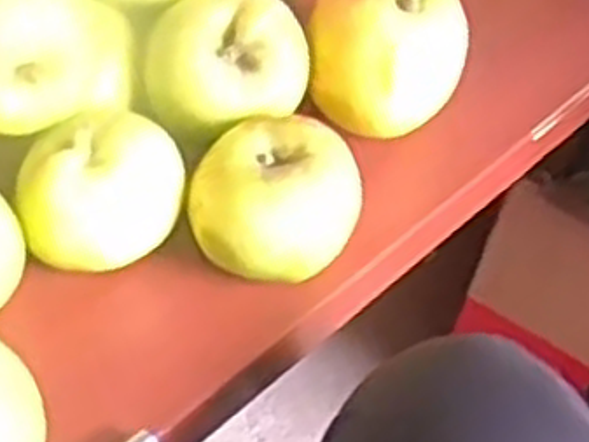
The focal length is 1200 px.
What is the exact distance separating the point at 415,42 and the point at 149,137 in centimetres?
11.4

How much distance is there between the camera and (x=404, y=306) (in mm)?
863

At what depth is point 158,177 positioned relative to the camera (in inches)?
17.62

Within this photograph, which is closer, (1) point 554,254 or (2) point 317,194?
(2) point 317,194

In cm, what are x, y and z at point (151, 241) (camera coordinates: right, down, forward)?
(-5.4, 0.8, 45.0)

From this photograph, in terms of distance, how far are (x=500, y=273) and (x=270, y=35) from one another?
14.64 inches

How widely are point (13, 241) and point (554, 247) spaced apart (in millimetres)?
414

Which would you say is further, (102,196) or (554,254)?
(554,254)

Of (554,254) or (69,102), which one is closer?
(69,102)

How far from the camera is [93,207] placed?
429 millimetres

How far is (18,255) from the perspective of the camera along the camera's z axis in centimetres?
43.5

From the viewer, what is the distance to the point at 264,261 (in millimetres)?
434

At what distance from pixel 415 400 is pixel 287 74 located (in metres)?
0.16

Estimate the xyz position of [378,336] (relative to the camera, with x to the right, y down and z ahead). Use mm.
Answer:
(62, 86, 894)

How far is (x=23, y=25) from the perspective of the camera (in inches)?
16.69

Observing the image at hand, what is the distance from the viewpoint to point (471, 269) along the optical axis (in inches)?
31.87

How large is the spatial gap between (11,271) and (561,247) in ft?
1.36

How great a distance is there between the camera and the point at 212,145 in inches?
18.23

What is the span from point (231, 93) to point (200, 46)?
0.87 inches

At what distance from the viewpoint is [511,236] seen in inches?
30.23

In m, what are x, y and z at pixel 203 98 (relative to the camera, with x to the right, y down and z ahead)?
(-0.035, -0.047, 0.464)
